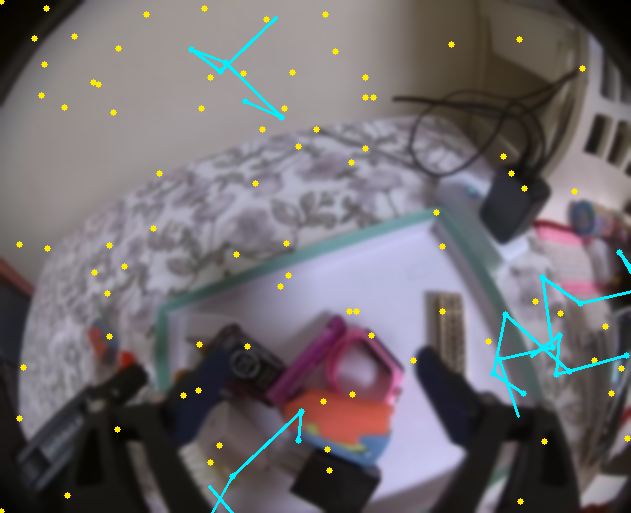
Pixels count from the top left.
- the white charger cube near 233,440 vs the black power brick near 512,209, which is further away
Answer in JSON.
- {"estimate": "black power brick"}
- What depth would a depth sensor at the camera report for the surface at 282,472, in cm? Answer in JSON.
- {"estimate_cm": 14.3}
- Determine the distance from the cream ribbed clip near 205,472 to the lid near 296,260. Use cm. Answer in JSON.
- {"estimate_cm": 18.6}
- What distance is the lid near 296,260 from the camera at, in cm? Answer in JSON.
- {"estimate_cm": 21.1}
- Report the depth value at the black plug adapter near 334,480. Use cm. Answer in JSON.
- {"estimate_cm": 11.6}
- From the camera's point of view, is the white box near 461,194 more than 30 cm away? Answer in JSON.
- {"estimate": false}
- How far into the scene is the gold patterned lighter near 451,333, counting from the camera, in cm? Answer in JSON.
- {"estimate_cm": 16.1}
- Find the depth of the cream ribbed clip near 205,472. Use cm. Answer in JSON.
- {"estimate_cm": 11.1}
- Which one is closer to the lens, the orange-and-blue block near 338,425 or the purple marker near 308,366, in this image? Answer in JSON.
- {"estimate": "orange-and-blue block"}
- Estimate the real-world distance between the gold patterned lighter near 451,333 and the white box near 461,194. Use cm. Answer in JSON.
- {"estimate_cm": 14.6}
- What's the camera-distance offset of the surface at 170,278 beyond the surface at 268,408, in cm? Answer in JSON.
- {"estimate_cm": 8.5}
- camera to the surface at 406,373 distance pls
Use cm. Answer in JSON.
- {"estimate_cm": 16.8}
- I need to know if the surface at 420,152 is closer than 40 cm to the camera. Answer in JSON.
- {"estimate": true}
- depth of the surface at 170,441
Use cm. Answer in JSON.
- {"estimate_cm": 4.7}
